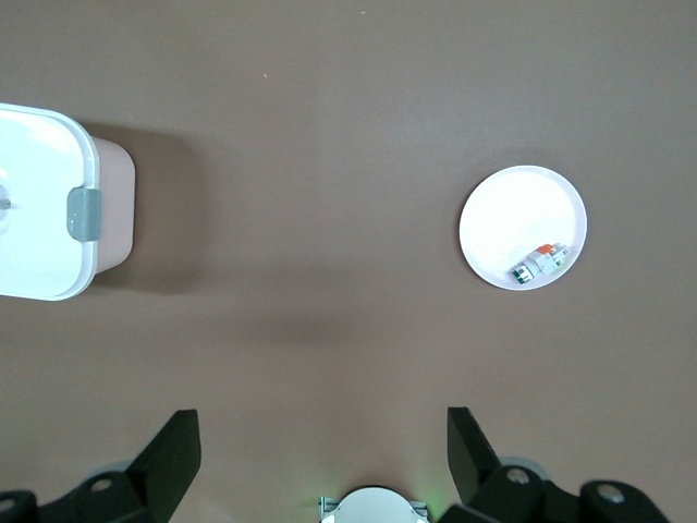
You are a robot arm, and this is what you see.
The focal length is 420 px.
Q: Would cropping away the left half of this picture keep the white plate @ column 526, row 207 in view?
A: yes
Q: Which of the white plate @ column 526, row 207 or the grey latch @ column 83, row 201 would leave more free room in a box after being packed?
A: the grey latch
Q: Scanned at equal distance, which of the white plate @ column 526, row 207 or the grey latch would fill more pixels of a time-of-flight sensor's image?
A: the white plate
Q: Was the camera aimed too far left to have the grey latch centred?
A: no
